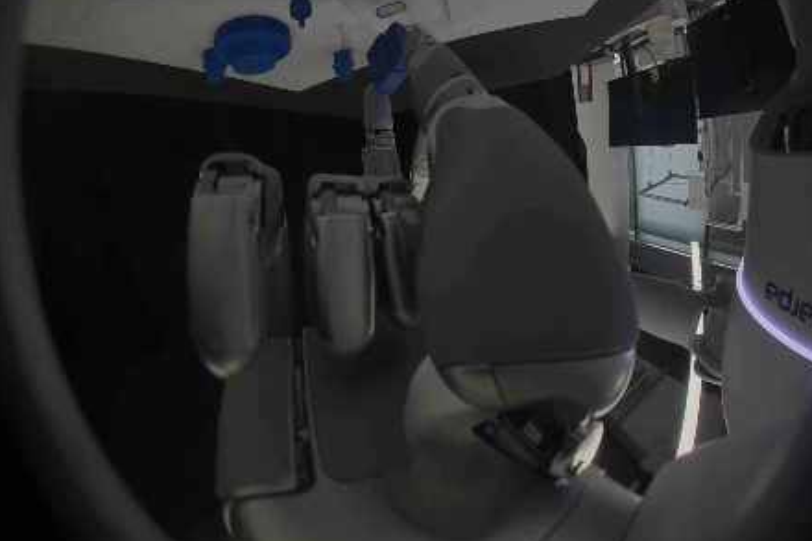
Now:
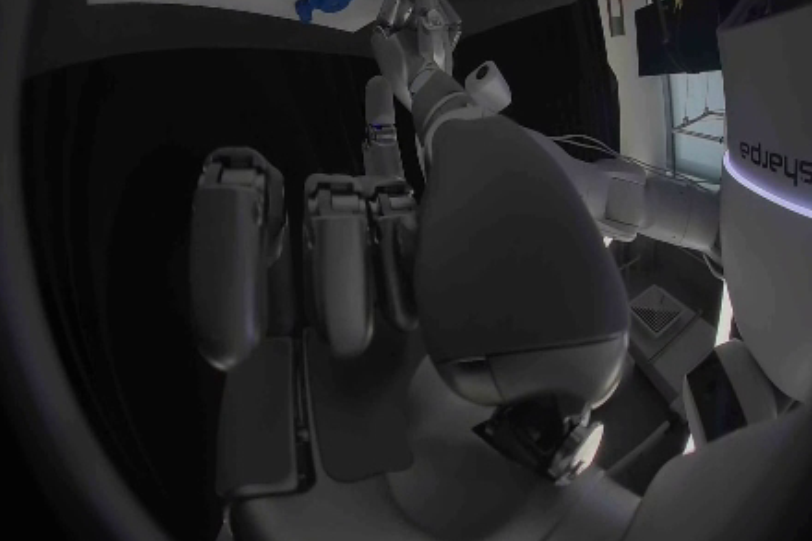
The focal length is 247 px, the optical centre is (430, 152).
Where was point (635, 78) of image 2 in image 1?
[606, 148]
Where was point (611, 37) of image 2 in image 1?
[580, 104]
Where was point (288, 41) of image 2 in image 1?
[213, 94]
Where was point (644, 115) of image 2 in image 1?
[609, 180]
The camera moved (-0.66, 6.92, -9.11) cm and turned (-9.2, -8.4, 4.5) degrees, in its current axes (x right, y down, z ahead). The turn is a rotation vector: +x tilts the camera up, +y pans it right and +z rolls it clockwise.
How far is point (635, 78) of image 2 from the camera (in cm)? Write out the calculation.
Same point in image 1: (606, 148)
Lens distortion: too large to triangulate
Depth by eye ~ 272.8 cm
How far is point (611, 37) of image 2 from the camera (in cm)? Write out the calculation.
Same point in image 1: (580, 104)
Lens distortion: too large to triangulate
Depth by eye ~ 278.1 cm
